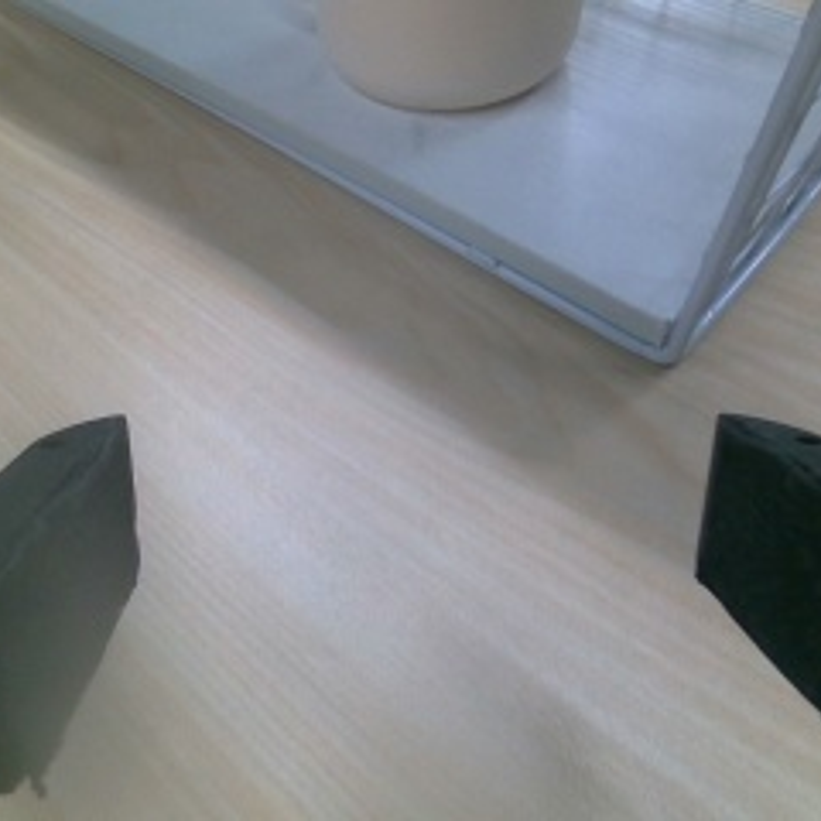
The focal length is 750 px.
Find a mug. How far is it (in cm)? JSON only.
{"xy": [460, 46], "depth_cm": 21.4}
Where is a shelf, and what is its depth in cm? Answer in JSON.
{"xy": [586, 203], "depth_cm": 20.7}
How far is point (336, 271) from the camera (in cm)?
22.1
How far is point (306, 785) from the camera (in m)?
0.14
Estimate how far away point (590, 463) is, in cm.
17.9
